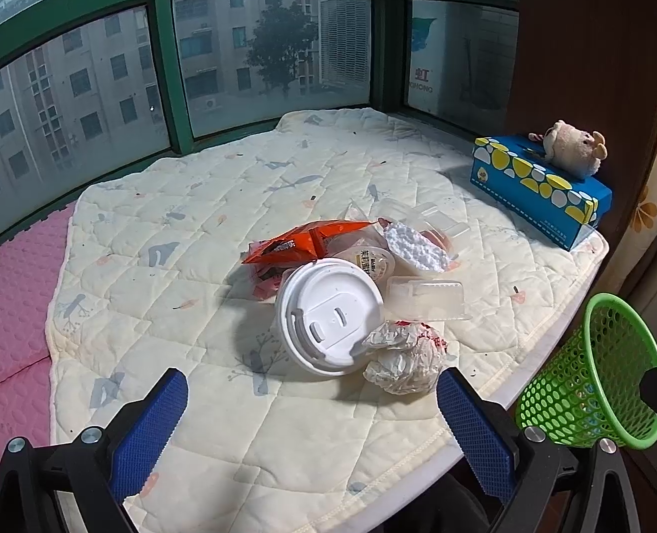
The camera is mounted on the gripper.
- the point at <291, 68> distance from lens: 69cm.
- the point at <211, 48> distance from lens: 54cm.
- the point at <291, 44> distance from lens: 64cm.
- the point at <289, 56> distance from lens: 66cm.
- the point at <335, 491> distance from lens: 17cm.
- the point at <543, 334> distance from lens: 26cm.
